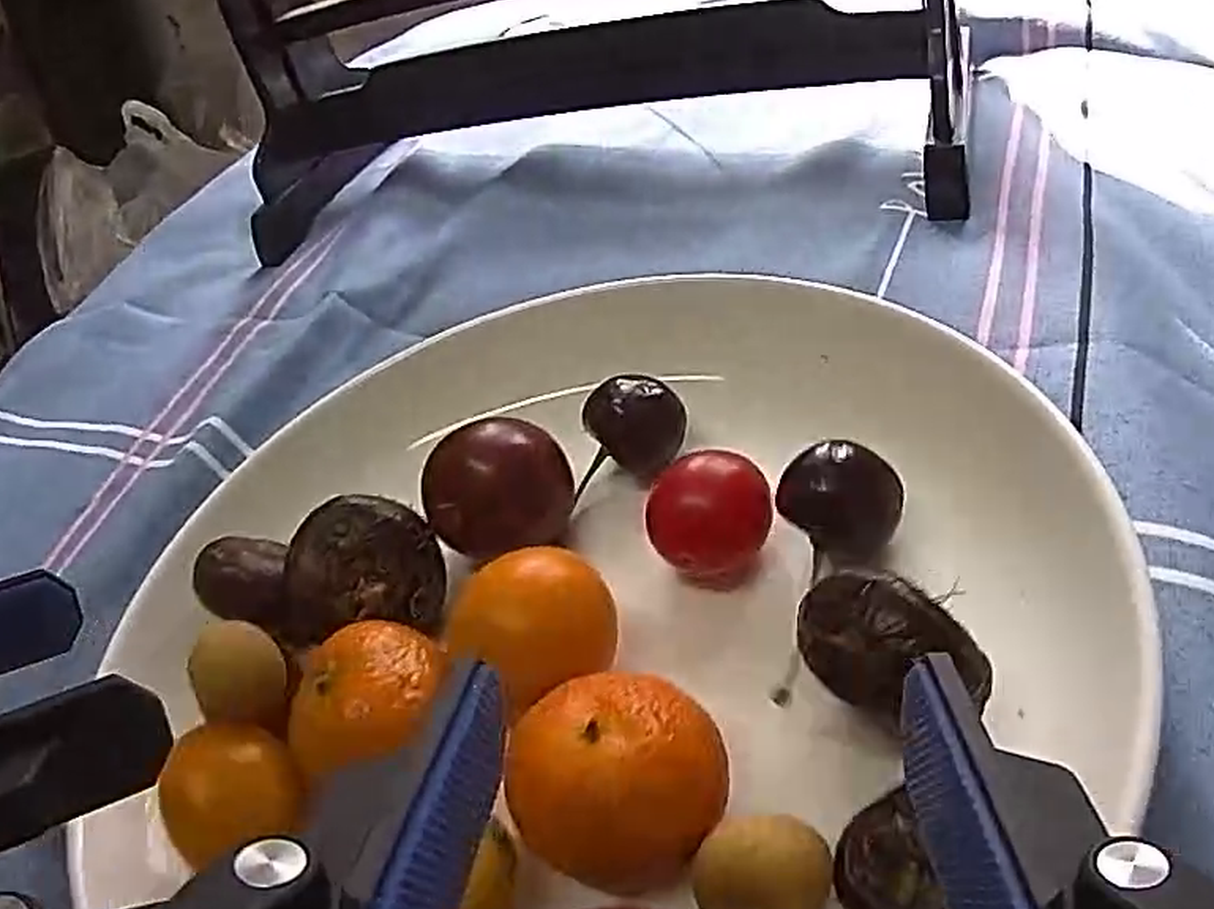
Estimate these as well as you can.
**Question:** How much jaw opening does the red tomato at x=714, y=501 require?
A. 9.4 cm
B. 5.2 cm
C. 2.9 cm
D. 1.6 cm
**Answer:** C. 2.9 cm

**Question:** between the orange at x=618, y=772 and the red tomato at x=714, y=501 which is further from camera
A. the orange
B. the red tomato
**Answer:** B. the red tomato

